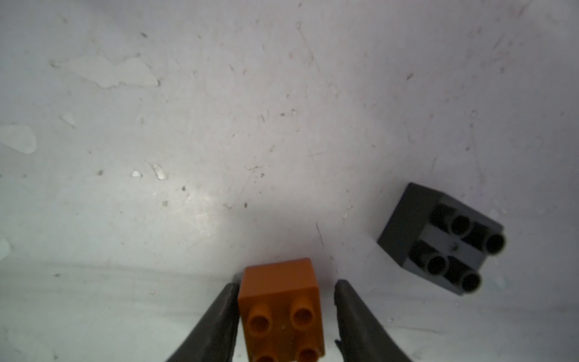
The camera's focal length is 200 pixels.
Question: Which is closer to your fingertips, the orange-brown brick at (281, 313) or the black brick at (438, 238)?
Answer: It would be the orange-brown brick.

